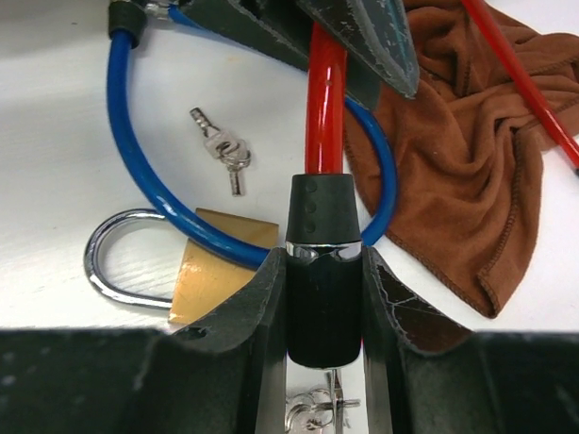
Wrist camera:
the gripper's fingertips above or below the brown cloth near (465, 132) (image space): below
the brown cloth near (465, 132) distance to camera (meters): 0.335
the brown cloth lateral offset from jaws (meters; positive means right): 0.111
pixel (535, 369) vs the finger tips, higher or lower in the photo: lower
